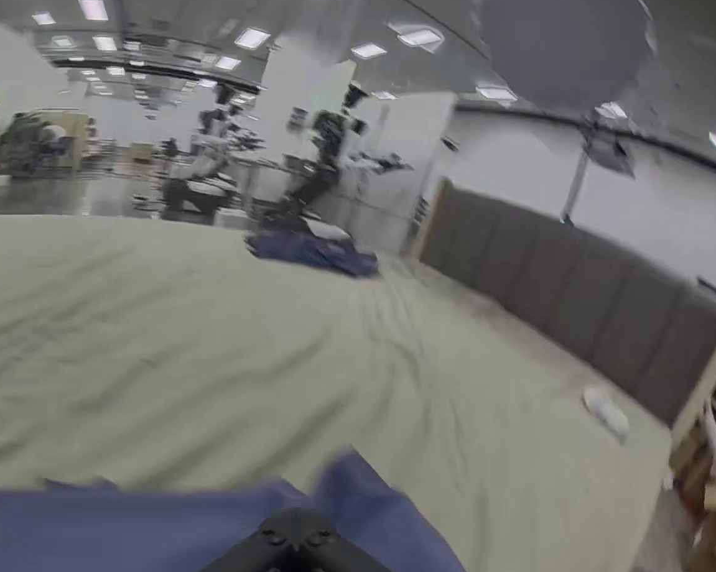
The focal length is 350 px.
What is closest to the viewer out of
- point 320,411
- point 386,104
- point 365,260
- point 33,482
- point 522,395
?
point 33,482

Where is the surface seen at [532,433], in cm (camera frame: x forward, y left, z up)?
(37.1, -21.7, -16.5)

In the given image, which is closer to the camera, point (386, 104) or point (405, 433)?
point (405, 433)

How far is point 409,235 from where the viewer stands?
10.202ft

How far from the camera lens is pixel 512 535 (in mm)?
206

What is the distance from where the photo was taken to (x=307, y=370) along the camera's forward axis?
1.130 feet

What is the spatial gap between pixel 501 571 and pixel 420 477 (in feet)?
0.317

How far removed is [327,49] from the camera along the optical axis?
5.653 m

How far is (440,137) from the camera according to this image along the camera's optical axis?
2.829 metres

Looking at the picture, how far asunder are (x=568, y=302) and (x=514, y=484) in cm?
83.9

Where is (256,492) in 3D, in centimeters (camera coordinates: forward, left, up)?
(15.6, 5.1, -10.7)

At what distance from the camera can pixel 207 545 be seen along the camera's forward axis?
0.385 feet

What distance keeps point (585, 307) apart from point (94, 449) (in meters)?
1.105

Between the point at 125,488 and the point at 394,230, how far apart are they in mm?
3188

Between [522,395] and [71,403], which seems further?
[522,395]

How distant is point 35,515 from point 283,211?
110.89 inches

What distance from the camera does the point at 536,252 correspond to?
1.047 meters

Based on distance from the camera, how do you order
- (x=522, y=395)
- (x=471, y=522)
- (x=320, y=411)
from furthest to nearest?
1. (x=522, y=395)
2. (x=320, y=411)
3. (x=471, y=522)

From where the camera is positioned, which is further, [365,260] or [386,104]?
[386,104]

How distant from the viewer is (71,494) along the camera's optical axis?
0.362ft

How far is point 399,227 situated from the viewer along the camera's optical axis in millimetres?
3177

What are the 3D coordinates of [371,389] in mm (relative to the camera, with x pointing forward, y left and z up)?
(350, -15, -105)

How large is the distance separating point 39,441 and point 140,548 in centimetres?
11.7
